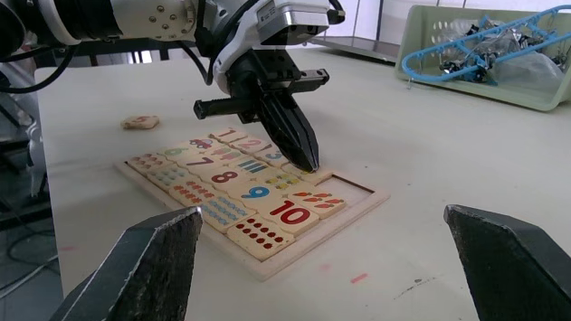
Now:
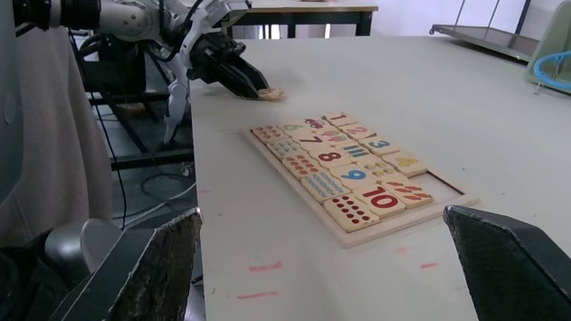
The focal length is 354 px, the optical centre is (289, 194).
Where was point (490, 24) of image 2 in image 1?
[354, 34]
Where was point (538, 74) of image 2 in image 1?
[407, 71]
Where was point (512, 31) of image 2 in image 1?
[373, 38]
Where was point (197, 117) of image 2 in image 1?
[55, 156]
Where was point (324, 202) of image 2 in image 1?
[227, 231]
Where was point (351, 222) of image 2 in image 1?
[263, 248]
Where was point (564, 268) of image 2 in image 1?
on the gripper
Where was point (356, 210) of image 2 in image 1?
[265, 232]
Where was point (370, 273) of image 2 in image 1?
[298, 305]
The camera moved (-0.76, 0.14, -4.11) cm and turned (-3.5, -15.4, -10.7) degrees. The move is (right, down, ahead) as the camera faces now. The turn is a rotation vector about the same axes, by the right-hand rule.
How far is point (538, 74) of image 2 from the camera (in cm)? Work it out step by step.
Same point in image 1: (407, 71)
Lens distortion: too large to triangulate
Estimated depth ≈ 49.5 cm
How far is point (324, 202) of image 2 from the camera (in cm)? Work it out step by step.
Same point in image 1: (227, 231)
Lens distortion: small
With the camera's turn undone = (227, 231) rotated by (3.5, 15.4, 10.7) degrees = (319, 206)
Disparity in x = 319 - 324 = -5 px, too small to triangulate
Estimated depth ≈ 26.7 cm
